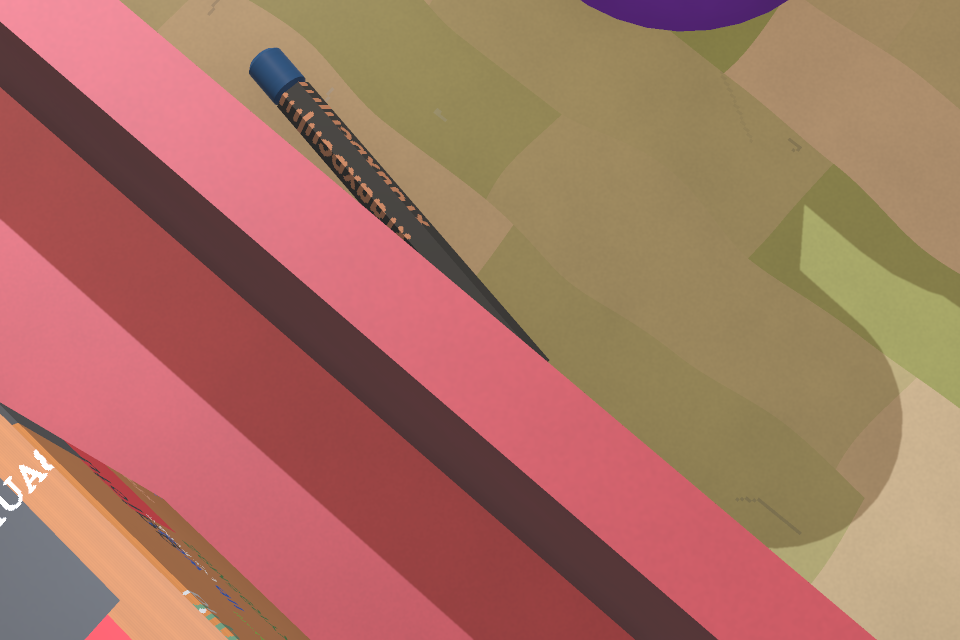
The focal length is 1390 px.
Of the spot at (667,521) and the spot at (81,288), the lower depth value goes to the spot at (667,521).
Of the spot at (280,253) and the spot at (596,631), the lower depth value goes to the spot at (280,253).
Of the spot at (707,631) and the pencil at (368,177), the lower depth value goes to the spot at (707,631).
